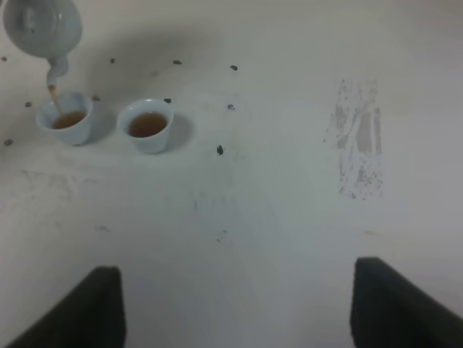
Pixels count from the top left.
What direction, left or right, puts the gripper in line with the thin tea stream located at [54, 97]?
left
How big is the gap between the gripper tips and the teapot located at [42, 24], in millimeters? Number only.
382
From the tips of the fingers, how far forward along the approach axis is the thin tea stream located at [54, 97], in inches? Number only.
15.0
